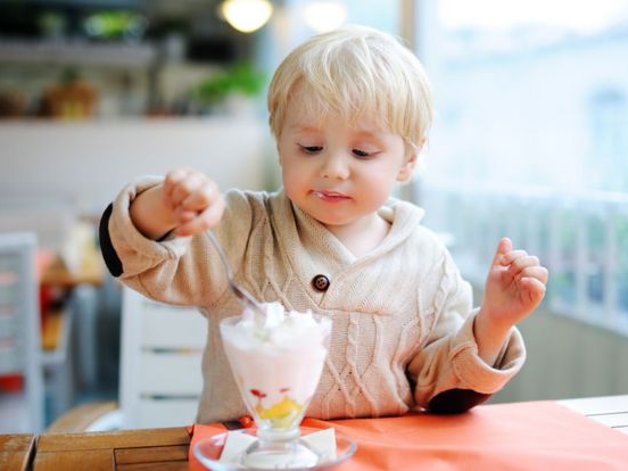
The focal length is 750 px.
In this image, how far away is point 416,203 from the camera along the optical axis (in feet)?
10.1

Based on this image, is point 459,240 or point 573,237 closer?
point 573,237

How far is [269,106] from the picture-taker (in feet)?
3.15

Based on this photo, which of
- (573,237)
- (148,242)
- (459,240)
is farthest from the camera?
(459,240)

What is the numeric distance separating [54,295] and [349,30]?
2391 millimetres

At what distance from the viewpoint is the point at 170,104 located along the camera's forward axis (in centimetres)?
619

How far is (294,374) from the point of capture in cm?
70

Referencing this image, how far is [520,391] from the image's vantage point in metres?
2.54

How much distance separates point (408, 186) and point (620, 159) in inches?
31.9

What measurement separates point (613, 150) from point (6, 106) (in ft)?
14.4

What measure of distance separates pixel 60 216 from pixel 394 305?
7.76 feet

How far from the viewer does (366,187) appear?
0.92 m

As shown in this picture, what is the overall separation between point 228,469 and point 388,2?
3166 mm

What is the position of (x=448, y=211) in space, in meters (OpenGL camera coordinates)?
(0.55, 0.10, -3.09)

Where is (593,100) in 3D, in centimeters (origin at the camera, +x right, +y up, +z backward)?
(107, 52, -289)

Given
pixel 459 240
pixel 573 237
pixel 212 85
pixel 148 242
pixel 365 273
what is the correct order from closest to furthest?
pixel 148 242 < pixel 365 273 < pixel 573 237 < pixel 459 240 < pixel 212 85

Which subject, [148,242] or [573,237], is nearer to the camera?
[148,242]

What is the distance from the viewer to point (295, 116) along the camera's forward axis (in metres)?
0.92

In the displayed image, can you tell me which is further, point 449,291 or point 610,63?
point 610,63

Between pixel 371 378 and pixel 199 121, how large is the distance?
4.81 m

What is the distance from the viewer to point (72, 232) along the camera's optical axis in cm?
325

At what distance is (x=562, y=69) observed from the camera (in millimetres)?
3037

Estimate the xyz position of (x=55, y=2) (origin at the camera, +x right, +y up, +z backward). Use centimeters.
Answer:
(-211, 190, -609)
